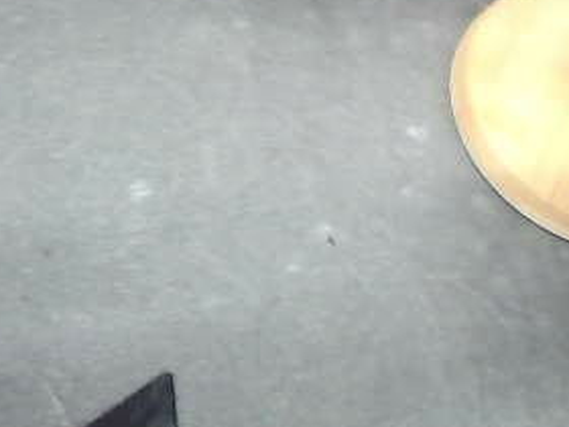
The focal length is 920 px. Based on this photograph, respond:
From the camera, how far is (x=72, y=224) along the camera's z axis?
38.0 centimetres

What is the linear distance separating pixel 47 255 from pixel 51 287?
14mm

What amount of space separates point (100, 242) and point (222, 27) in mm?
121

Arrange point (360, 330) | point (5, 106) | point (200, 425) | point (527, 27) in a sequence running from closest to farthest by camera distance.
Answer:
point (200, 425)
point (360, 330)
point (5, 106)
point (527, 27)

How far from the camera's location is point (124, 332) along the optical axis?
1.187ft

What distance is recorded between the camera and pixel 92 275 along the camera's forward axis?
37.1cm

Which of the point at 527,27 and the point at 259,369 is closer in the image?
the point at 259,369

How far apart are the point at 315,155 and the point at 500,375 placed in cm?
12.4

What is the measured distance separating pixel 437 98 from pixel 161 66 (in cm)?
12.7

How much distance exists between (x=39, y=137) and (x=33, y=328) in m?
0.08

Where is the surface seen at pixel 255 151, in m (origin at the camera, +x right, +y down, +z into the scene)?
(-0.013, -0.027, 0.405)

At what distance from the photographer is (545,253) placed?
1.304 feet

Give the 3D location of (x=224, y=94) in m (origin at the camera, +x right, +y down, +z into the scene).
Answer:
(-0.026, -0.053, 0.417)

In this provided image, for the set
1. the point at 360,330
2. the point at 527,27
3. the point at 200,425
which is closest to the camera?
the point at 200,425

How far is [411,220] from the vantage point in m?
0.40

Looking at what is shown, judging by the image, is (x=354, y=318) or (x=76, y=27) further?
(x=76, y=27)

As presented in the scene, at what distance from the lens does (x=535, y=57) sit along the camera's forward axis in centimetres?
43.3

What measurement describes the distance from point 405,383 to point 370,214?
75mm

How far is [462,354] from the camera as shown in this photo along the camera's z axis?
1.219 ft

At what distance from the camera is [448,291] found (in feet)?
1.26

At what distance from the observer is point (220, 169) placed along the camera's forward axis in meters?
0.40

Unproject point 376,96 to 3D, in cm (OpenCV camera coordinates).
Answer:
(4.3, -5.4, 42.6)
